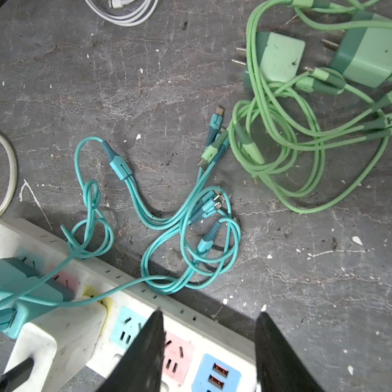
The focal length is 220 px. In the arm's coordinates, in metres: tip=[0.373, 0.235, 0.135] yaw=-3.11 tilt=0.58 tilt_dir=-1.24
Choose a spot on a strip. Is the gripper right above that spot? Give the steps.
Strip: pixel (137, 297)
Going straight down, the gripper lands at: (231, 263)
Error right in the picture ≈ -0.085 m
Error up in the picture ≈ -0.025 m
Picture right, in the arm's axes = (cos(yaw), sin(yaw)) = (cos(-3.11), sin(-3.11)) = (-1.000, -0.032)
Picture up, in the arm's axes = (-sin(yaw), cos(yaw)) = (0.032, -1.000)
Move = error right * picture right + error up * picture up = -0.085 * (-1.000, -0.032) + (-0.025) * (0.032, -1.000) = (0.084, 0.028) m
New position = tip + move = (0.373, 0.235) + (0.084, 0.028) = (0.457, 0.263) m
Length of the move = sqrt(0.084^2 + 0.028^2) = 0.089 m
Lined up (within 0.02 m)? 0.089 >= 0.02, so no
